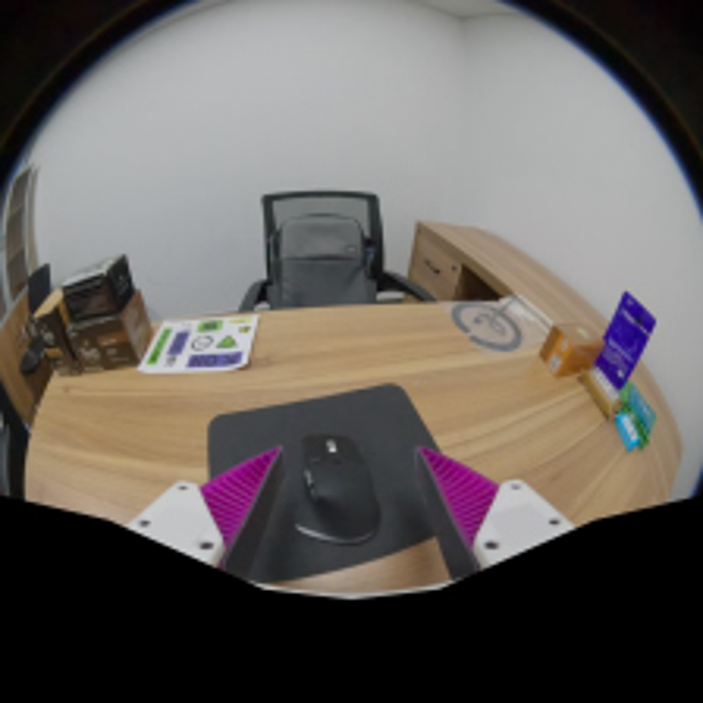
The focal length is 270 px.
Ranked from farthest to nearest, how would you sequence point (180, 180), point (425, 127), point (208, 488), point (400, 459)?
1. point (425, 127)
2. point (180, 180)
3. point (400, 459)
4. point (208, 488)

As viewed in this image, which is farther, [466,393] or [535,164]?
[535,164]

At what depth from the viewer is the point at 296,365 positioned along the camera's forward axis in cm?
38.4

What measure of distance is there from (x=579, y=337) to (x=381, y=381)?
1.289 feet

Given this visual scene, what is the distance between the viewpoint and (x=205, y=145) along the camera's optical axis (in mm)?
969

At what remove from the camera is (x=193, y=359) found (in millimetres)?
372

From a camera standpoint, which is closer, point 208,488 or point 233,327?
point 208,488

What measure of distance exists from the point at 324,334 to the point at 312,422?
6.84 inches

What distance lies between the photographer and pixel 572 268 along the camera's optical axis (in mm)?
823

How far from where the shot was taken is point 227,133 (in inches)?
37.93

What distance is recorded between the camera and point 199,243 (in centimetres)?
132.8

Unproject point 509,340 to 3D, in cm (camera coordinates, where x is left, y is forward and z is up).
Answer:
(-31.2, 47.9, 1.9)

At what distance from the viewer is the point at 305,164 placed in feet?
3.967

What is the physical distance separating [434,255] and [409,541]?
43.43 inches

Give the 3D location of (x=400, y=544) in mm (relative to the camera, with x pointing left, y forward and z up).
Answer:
(-45, 205, -181)

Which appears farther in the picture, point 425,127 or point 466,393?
point 425,127

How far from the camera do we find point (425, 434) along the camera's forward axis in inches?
12.04

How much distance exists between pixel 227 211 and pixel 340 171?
66.1cm

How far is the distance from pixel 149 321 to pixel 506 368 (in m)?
0.637

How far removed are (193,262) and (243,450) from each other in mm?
1535

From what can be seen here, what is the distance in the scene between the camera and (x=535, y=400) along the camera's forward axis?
36.2 centimetres

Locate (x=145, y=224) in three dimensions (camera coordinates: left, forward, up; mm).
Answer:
(1213, 1127, 742)

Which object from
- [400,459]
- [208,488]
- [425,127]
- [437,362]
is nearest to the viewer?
[208,488]
